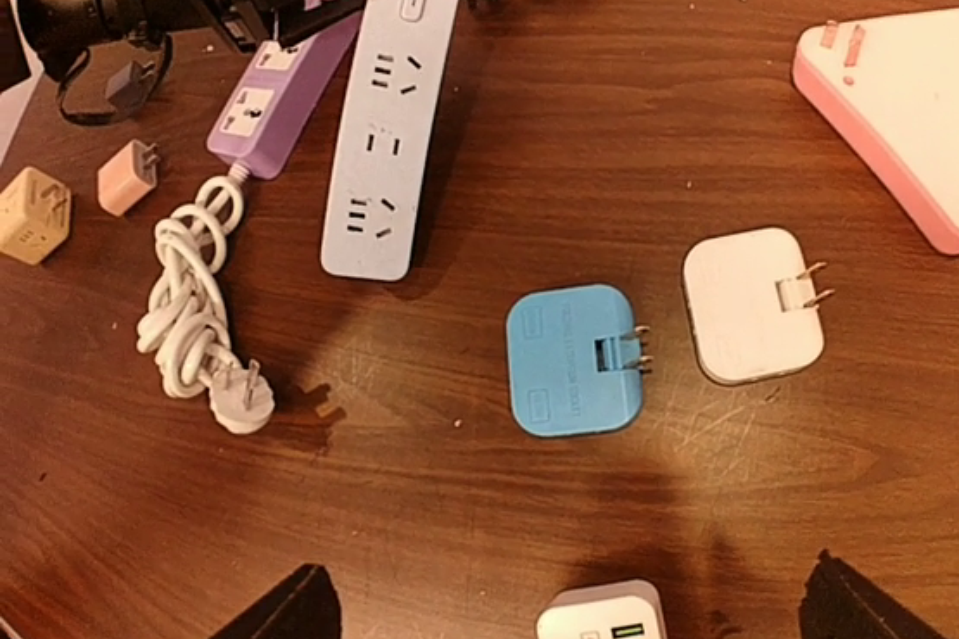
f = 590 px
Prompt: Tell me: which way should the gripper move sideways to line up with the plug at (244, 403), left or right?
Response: left

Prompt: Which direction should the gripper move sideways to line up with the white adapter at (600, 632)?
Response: right

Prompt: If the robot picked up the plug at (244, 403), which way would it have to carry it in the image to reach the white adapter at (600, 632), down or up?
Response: down

